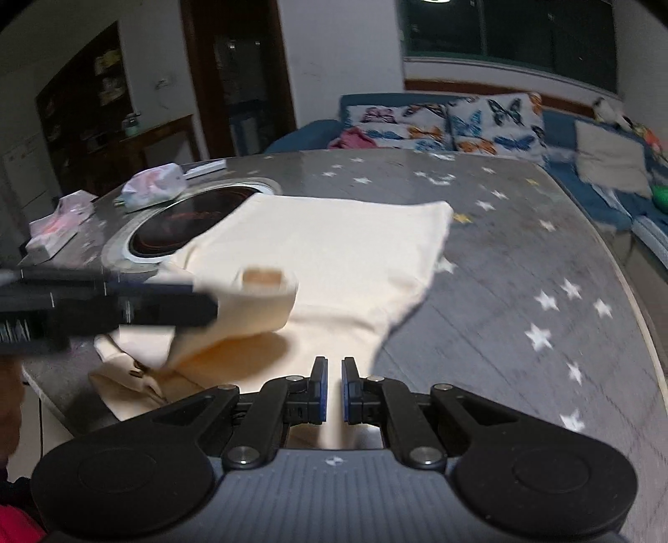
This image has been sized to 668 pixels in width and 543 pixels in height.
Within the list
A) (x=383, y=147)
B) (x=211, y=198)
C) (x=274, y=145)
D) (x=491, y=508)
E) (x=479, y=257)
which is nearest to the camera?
(x=491, y=508)

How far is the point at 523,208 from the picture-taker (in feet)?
1.138

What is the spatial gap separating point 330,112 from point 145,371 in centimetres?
209.5

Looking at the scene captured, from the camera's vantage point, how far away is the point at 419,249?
27.5cm

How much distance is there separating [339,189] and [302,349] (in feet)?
1.003

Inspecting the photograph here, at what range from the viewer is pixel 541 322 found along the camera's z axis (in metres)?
0.198

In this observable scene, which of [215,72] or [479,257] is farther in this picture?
[215,72]

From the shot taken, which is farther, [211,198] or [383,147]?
[383,147]

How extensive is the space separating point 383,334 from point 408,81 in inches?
84.04

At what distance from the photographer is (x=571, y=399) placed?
14.6 cm

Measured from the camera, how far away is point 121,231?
0.456 meters

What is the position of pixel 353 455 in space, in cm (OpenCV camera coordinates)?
(0.4, 3.3, 5.6)

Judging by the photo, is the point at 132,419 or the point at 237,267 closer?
the point at 132,419

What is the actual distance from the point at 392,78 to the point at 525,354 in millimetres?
2023

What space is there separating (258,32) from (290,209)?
401.0 cm

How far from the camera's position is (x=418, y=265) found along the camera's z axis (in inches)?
10.14

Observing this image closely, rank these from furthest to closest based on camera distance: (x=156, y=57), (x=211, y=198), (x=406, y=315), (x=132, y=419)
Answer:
1. (x=156, y=57)
2. (x=211, y=198)
3. (x=406, y=315)
4. (x=132, y=419)

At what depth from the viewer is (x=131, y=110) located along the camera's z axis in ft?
7.028

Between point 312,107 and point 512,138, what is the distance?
131.4cm

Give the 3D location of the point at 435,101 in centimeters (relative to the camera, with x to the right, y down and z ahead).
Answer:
(59.3, -110.9, 152.3)

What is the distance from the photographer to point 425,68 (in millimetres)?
1816

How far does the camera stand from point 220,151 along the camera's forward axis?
7.654 feet

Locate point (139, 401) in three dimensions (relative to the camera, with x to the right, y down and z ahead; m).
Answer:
(-0.134, 0.077, 0.171)
